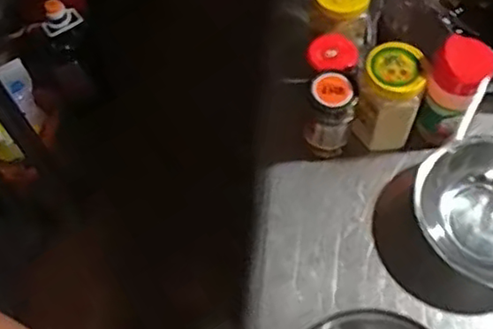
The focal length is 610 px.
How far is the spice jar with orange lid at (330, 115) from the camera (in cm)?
80.0
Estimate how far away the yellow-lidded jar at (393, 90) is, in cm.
79.1
